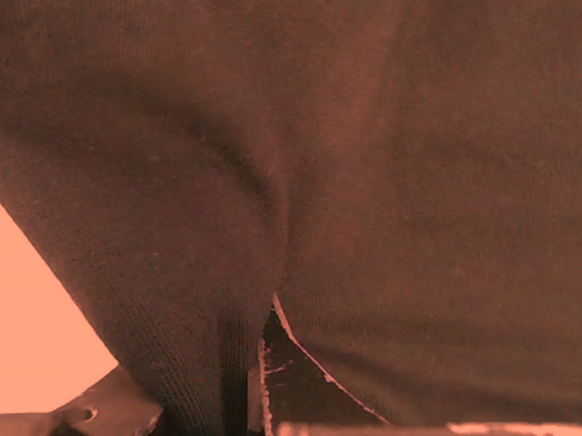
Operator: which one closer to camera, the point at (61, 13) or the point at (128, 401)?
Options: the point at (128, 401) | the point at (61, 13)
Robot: the point at (128, 401)
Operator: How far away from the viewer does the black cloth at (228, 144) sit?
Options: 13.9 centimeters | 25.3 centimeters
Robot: 13.9 centimeters
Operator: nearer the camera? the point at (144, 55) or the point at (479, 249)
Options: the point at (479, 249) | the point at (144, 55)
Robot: the point at (144, 55)
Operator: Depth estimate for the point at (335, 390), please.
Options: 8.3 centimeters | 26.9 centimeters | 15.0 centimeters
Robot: 8.3 centimeters
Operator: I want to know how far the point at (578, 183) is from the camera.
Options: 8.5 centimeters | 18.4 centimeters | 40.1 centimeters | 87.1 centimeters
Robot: 18.4 centimeters
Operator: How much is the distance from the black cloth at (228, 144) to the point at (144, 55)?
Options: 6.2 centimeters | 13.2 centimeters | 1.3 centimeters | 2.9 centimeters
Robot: 2.9 centimeters
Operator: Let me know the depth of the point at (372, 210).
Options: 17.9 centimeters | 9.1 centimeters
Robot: 17.9 centimeters
